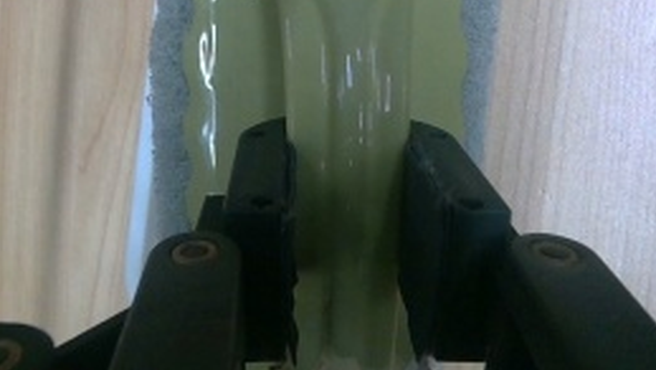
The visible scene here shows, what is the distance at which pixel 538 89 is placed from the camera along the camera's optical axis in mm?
178

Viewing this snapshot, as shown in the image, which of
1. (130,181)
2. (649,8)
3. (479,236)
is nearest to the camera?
(479,236)

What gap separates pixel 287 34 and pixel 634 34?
0.13 meters

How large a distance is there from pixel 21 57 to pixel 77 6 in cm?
3.3

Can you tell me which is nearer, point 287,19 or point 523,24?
point 287,19

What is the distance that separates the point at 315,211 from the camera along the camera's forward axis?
0.313 ft

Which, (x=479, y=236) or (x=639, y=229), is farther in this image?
(x=639, y=229)

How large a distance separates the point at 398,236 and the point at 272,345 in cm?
3.0

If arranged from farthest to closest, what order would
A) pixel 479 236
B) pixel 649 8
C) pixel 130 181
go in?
pixel 130 181 > pixel 649 8 > pixel 479 236

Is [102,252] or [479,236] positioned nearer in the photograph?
[479,236]

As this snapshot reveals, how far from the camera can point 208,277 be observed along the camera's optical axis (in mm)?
69

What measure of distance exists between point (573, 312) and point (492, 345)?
19 millimetres

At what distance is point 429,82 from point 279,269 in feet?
0.18

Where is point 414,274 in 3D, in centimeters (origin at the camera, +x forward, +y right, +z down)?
(9.1, 1.4, 1.4)

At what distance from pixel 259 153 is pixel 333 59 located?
0.066 feet

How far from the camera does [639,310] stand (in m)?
0.07

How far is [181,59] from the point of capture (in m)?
0.13

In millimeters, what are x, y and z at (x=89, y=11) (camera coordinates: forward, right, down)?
(205, -93, -68)

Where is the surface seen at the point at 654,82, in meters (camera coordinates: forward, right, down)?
(0.172, 0.099, -0.031)

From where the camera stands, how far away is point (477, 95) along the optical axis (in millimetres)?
130

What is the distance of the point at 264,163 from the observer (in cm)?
8.8

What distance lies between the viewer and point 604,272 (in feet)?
0.24

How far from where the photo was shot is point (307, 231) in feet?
0.32
